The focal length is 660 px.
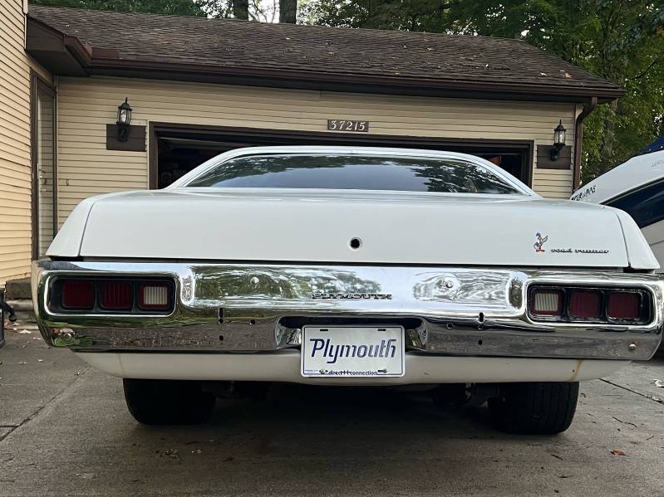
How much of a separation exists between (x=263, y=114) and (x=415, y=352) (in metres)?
8.46

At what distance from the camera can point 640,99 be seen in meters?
21.2

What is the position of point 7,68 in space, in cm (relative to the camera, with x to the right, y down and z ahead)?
(-391, -216, 834)

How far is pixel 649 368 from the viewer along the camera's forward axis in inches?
225

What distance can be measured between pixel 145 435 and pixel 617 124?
874 inches

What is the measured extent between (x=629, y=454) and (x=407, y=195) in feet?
5.75

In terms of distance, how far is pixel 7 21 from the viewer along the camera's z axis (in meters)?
8.39

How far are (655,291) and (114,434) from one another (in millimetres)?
2684

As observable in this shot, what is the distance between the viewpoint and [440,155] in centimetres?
390

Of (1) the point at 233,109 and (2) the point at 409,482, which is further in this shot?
(1) the point at 233,109

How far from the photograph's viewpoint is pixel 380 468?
299cm

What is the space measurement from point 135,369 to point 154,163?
27.3 ft

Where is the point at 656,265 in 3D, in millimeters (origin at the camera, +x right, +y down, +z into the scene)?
(1196, 61, 2401)

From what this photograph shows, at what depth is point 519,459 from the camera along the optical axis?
311 centimetres

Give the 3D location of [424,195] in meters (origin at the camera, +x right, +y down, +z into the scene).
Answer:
(0.42, -0.24, 3.06)

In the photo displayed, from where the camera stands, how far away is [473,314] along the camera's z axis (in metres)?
2.28

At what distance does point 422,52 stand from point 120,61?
16.6ft

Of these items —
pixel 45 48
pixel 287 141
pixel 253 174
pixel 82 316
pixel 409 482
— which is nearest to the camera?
pixel 82 316

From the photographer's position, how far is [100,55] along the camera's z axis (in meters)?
9.49

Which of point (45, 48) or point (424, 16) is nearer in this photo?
point (45, 48)

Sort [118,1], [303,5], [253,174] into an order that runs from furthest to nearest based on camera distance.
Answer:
[303,5], [118,1], [253,174]

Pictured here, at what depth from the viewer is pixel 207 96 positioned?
33.5 ft

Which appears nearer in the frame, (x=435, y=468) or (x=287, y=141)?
(x=435, y=468)
